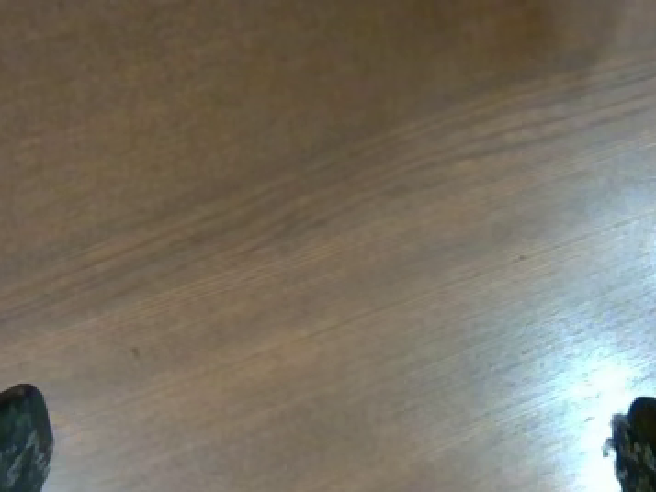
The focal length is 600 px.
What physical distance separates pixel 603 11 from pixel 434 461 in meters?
0.308

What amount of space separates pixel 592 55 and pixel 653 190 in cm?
9.9

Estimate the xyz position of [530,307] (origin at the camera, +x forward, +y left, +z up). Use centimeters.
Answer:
(38.6, -13.2, -4.0)

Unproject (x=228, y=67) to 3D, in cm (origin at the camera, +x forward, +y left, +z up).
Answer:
(33.3, 5.6, 10.1)

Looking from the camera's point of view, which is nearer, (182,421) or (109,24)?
(109,24)

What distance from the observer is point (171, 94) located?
0.331 m

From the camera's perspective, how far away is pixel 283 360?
36.6cm

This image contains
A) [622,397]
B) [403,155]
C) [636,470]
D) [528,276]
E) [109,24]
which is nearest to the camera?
[636,470]

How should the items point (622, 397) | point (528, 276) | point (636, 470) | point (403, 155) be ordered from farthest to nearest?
1. point (622, 397)
2. point (528, 276)
3. point (403, 155)
4. point (636, 470)

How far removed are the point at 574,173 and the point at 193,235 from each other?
24.0cm

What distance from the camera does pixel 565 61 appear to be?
1.190 ft

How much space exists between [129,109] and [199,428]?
7.52 inches

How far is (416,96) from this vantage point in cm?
35.2

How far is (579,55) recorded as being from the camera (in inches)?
14.32

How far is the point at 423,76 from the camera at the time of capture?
13.81 inches

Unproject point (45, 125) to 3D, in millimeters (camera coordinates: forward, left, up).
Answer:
(324, 153, 65)

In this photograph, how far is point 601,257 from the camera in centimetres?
38.9

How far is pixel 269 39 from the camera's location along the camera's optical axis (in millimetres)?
334

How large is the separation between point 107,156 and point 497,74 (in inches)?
9.20

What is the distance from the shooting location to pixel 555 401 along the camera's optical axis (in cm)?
40.1

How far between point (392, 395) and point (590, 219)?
17.2 centimetres

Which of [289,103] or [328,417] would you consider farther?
[328,417]

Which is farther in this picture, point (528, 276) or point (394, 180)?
point (528, 276)
